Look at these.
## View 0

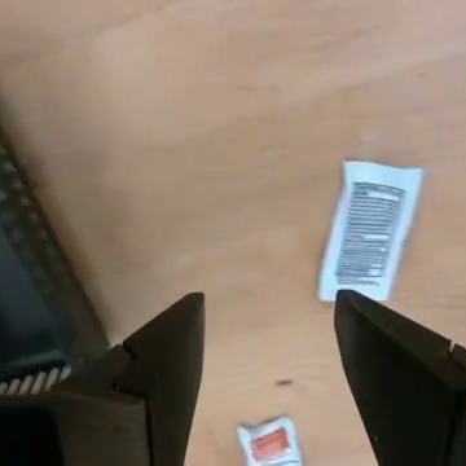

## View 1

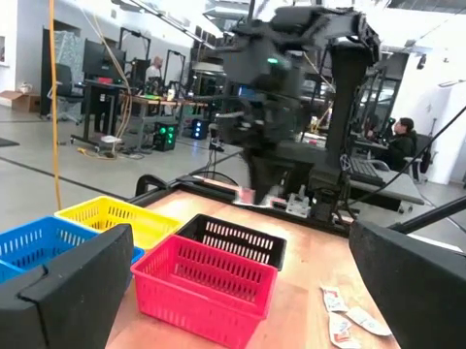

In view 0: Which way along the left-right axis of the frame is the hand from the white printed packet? left
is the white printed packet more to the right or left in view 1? right
